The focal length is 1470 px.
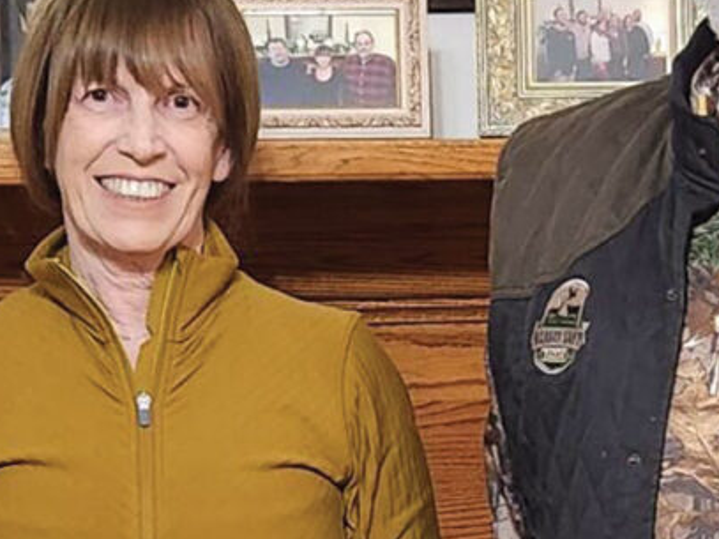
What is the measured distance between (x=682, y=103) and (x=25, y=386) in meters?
0.62

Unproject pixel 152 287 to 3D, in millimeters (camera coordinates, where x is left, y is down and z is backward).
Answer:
(185, 15, -1337)

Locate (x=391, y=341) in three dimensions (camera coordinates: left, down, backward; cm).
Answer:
(-4, 9, -175)

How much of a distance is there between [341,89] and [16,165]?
357mm

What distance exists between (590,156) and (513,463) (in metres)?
0.28

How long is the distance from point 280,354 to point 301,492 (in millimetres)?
124

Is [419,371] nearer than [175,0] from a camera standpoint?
No

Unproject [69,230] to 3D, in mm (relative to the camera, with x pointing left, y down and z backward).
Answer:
(262, -36, -1351)

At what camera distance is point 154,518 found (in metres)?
1.29

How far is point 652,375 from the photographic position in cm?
113

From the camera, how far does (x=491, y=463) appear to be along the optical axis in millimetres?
1330

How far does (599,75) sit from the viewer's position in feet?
5.16

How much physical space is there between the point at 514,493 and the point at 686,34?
0.56m

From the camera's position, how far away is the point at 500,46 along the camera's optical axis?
156cm

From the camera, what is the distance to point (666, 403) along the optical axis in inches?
44.3

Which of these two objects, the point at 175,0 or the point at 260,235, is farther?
the point at 260,235

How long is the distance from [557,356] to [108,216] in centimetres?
40

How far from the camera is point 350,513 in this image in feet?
4.43

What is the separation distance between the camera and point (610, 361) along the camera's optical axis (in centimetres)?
116

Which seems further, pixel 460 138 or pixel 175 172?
pixel 460 138

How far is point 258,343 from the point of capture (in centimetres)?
134
